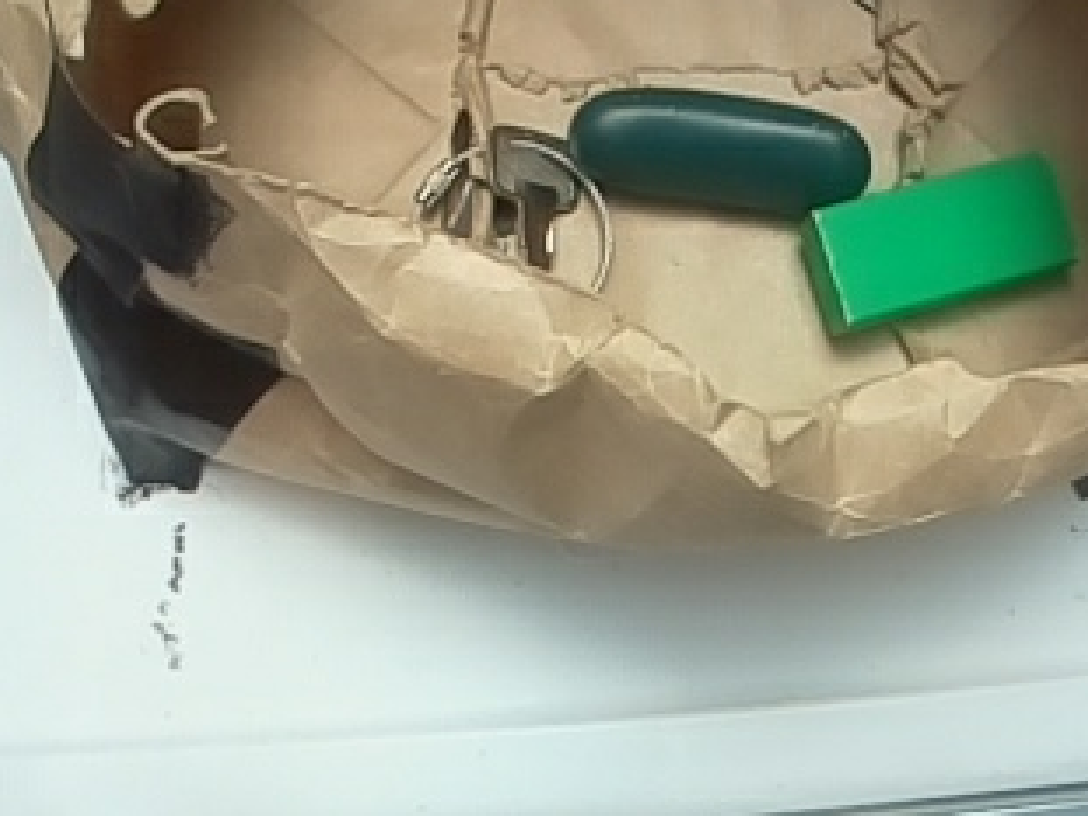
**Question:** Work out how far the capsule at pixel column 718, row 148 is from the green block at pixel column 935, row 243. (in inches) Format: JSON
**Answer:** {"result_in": 2.2}

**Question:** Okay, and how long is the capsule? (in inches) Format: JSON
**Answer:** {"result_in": 2.9}

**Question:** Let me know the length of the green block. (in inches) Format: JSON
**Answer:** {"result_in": 2.5}

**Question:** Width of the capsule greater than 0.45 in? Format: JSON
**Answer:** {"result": true}

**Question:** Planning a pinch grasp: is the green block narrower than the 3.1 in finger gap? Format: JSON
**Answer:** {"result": true}

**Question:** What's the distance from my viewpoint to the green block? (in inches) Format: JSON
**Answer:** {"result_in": 10.8}

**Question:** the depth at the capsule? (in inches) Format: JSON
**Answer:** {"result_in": 11.0}

